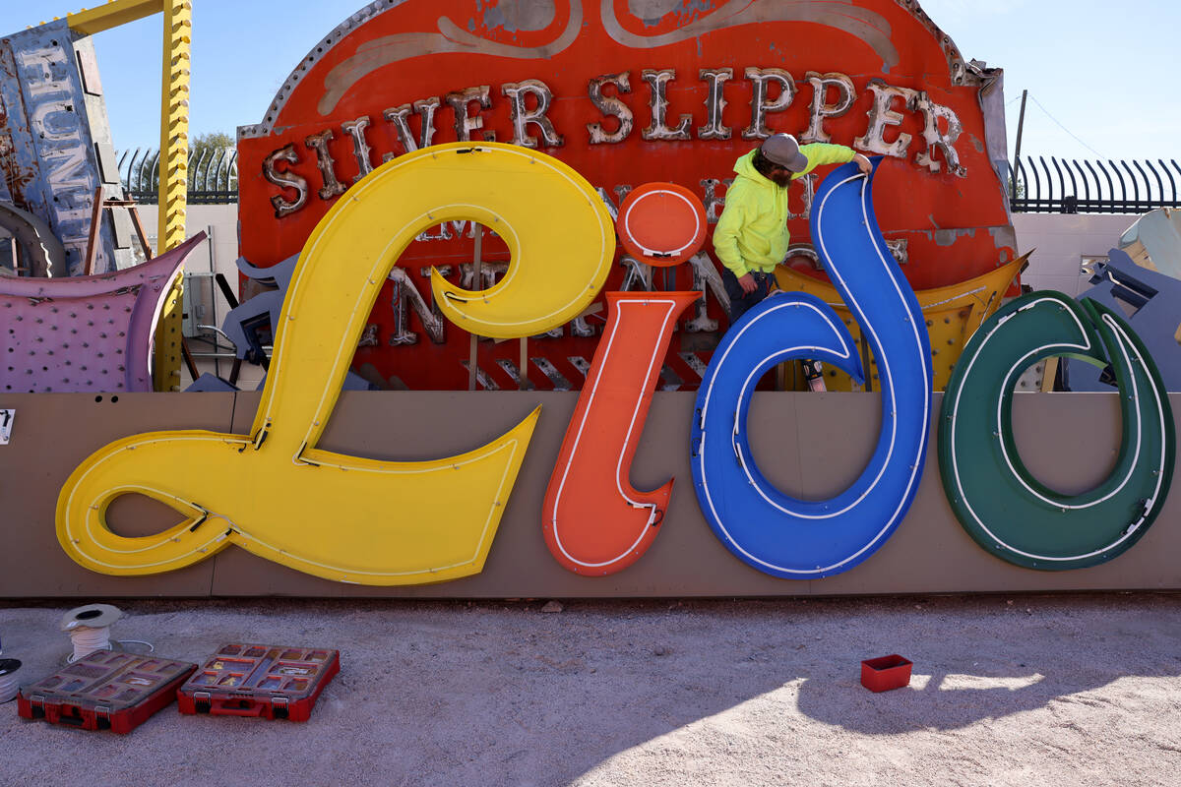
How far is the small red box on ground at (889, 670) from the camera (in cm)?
384.2
